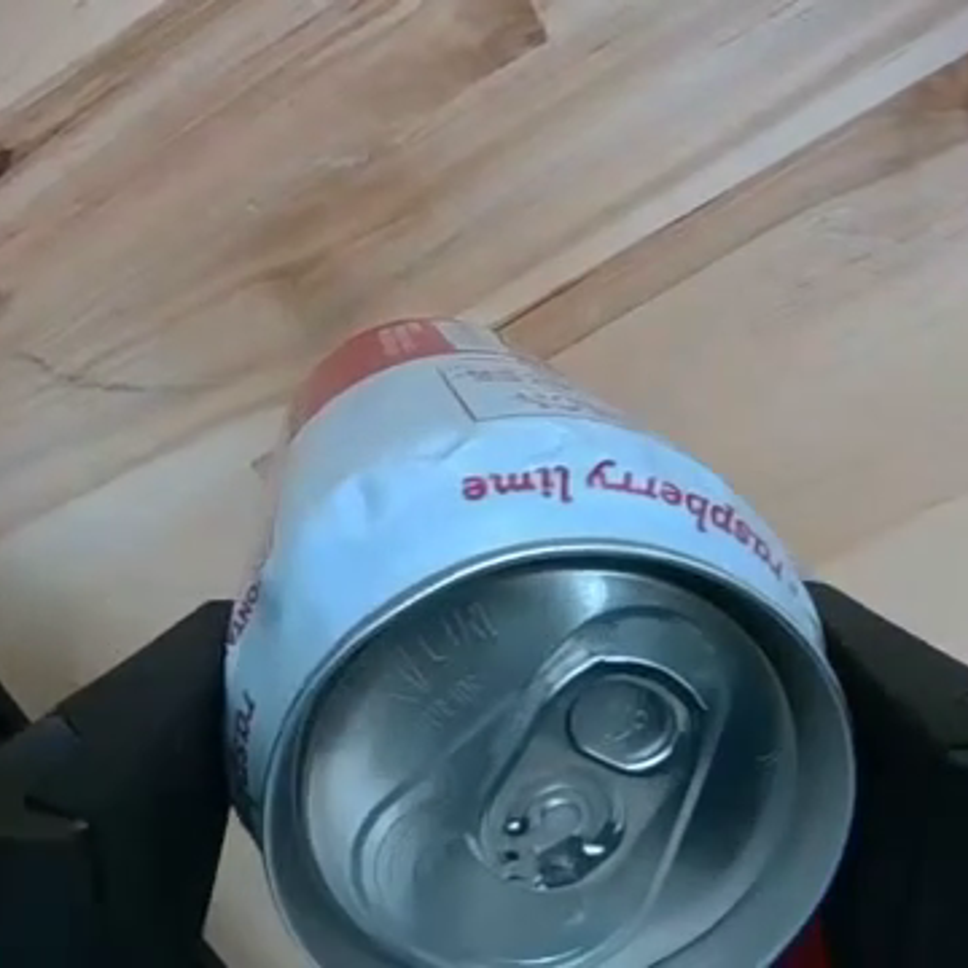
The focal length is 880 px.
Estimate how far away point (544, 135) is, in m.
0.179
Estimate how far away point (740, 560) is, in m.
0.074
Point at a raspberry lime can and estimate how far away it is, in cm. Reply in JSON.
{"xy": [544, 687], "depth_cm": 7.3}
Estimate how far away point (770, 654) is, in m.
0.076
